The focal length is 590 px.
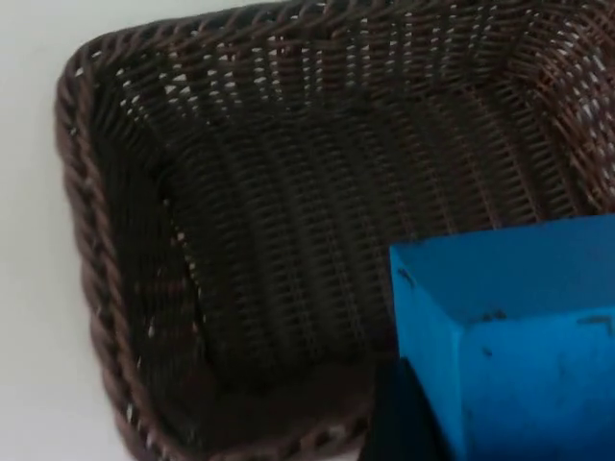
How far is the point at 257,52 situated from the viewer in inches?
10.90

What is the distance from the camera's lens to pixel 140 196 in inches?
10.79

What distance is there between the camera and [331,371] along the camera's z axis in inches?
11.08

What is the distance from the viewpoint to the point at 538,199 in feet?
1.070

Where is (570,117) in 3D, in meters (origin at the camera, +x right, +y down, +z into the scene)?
(0.144, -0.069, 0.332)

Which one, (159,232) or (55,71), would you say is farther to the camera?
(55,71)

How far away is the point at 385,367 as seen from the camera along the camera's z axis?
0.370 feet

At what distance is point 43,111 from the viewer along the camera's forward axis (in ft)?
1.038

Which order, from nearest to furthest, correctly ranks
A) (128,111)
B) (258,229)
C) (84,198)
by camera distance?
(84,198)
(128,111)
(258,229)

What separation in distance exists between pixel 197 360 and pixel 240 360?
0.072ft

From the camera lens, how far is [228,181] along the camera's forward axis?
30.4cm

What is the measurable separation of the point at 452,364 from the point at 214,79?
23.3cm

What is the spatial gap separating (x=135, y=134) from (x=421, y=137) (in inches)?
5.96

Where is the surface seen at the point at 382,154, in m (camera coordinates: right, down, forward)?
(0.039, -0.047, 0.320)

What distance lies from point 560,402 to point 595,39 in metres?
0.292

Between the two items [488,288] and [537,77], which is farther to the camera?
[537,77]

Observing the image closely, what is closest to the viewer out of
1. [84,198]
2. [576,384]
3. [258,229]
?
[576,384]

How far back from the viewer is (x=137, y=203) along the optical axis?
0.269 metres

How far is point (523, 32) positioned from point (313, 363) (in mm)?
209

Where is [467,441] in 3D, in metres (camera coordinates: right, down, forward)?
(0.021, 0.027, 0.080)

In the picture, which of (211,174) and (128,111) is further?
(211,174)

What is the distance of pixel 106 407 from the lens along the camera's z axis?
0.285 meters

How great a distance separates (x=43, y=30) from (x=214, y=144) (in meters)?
0.119
